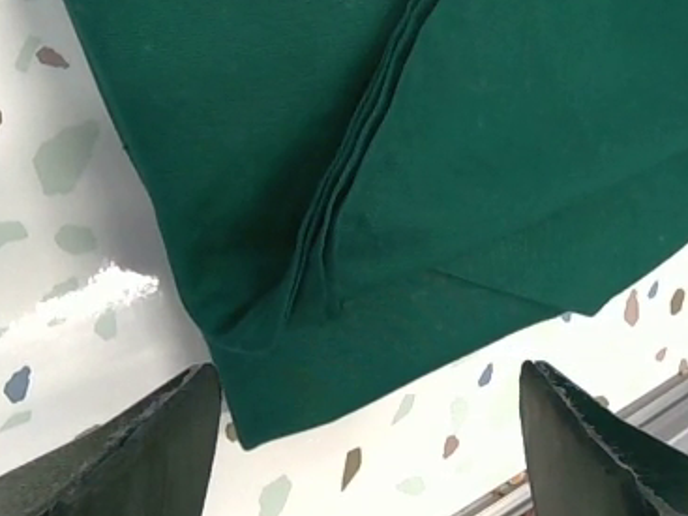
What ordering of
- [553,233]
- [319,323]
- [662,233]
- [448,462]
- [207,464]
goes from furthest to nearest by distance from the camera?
1. [448,462]
2. [662,233]
3. [553,233]
4. [319,323]
5. [207,464]

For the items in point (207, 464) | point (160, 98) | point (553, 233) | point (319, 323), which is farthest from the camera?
point (553, 233)

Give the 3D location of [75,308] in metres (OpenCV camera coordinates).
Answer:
(-0.082, 0.016, 0.233)

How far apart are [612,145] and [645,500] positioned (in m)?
0.198

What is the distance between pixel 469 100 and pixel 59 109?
12.2cm

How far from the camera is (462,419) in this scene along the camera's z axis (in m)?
0.324

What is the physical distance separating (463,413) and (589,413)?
0.729 feet

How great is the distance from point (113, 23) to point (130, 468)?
122mm

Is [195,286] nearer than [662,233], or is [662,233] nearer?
[195,286]

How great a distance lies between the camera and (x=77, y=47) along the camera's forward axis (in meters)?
0.219

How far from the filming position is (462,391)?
321mm

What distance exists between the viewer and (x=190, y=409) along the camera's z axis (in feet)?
0.416

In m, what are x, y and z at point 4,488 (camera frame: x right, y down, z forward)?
(-0.039, 0.027, 0.088)

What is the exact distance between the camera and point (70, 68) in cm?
21.9

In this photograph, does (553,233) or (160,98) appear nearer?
(160,98)

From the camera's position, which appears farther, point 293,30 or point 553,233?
point 553,233

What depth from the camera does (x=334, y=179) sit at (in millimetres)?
199

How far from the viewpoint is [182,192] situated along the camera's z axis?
0.198m

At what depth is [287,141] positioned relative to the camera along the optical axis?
0.668 ft

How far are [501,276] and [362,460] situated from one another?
102mm

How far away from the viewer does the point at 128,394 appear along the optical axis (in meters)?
0.246

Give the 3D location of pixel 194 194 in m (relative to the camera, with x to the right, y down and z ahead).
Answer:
(-0.040, -0.017, 0.199)

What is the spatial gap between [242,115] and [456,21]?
0.072 meters
